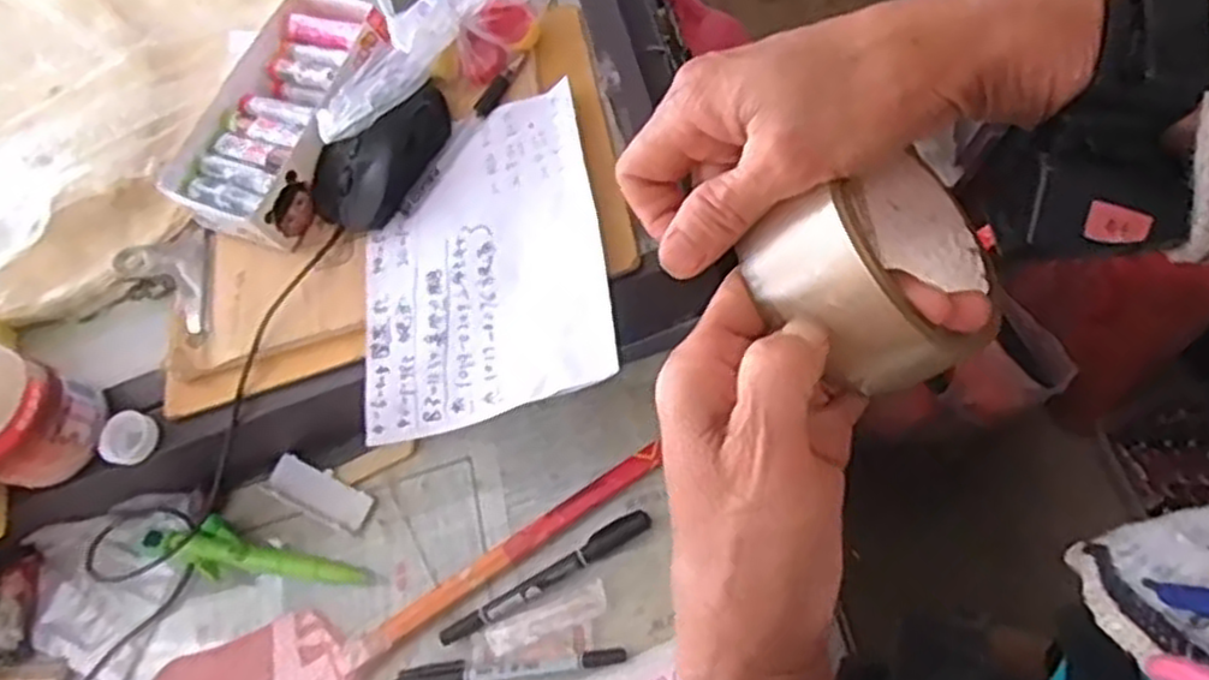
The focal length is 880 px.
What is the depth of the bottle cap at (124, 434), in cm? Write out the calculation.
Edges: (98, 438), (160, 438)
True span: about 3.8 cm
Span in pixels = 160 - 98 = 62 px
Depth = focal length * true span / span in pixels = 880 * 3.8 / 62 = 53.9 cm
